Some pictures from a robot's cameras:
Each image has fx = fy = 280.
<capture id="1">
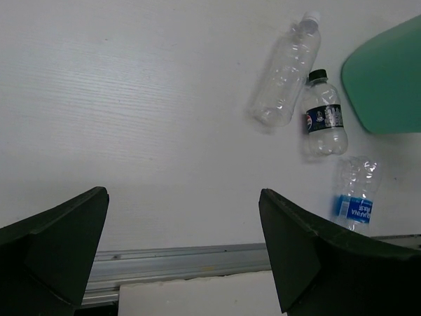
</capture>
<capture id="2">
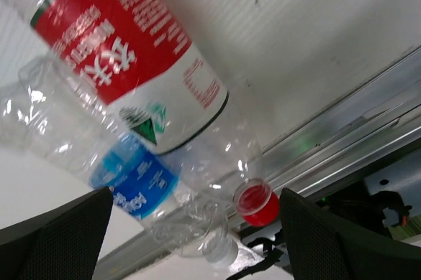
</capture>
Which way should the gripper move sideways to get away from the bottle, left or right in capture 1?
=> Left.
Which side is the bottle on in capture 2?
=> Left.
